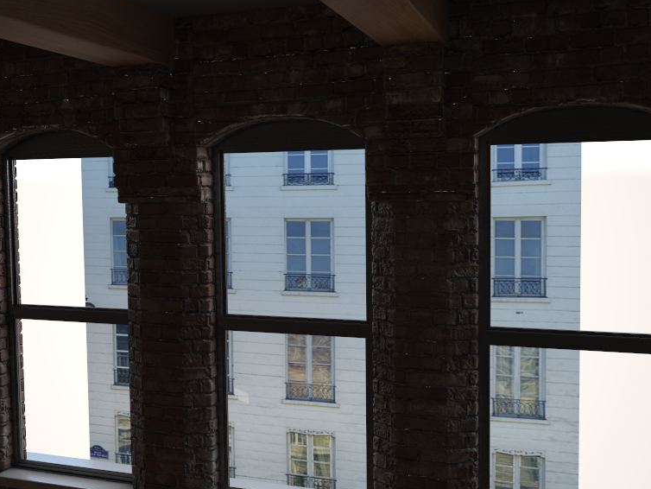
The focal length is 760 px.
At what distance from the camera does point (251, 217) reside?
4.29 meters

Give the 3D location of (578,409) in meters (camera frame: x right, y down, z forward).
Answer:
(1.24, 0.81, 3.83)

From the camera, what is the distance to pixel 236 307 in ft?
14.3

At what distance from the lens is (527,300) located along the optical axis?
153 inches

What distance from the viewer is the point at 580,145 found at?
148 inches

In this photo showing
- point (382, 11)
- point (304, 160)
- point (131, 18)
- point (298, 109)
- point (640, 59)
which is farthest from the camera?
point (304, 160)

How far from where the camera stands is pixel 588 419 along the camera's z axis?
12.5ft

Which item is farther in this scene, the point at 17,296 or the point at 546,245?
the point at 17,296

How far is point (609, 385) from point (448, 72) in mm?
1698

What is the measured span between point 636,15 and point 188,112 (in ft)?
7.32

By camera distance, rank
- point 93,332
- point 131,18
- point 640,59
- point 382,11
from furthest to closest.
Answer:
point 93,332
point 131,18
point 640,59
point 382,11

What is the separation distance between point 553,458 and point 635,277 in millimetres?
979

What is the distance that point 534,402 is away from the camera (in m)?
3.89

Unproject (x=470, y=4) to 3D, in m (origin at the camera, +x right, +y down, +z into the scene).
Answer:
(0.68, -1.13, 3.62)

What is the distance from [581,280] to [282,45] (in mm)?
1895

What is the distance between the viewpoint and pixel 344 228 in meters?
4.13

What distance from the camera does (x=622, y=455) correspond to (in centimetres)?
378

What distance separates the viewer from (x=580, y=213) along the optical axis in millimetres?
3778

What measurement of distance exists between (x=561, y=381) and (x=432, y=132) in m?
1.39

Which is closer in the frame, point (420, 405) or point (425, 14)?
point (425, 14)

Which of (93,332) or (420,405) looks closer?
(420,405)

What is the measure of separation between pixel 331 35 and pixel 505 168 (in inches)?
42.9

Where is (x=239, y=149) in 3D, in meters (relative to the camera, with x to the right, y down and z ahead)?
(-0.48, -0.53, 4.25)
